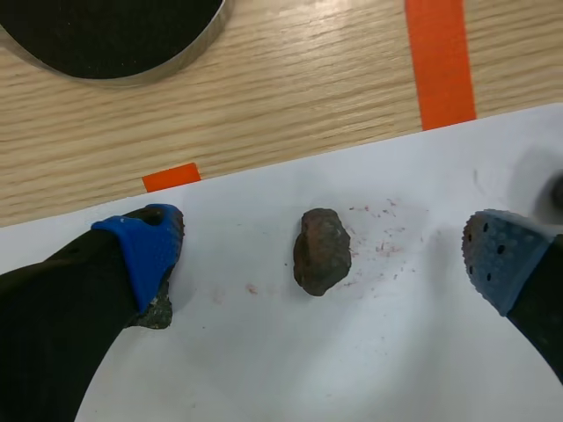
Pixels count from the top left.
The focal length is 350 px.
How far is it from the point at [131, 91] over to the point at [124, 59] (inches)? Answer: 0.4 inches
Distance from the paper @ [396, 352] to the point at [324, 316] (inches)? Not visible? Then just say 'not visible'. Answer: 1.4 inches
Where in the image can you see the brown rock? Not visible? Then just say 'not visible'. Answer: [322, 250]
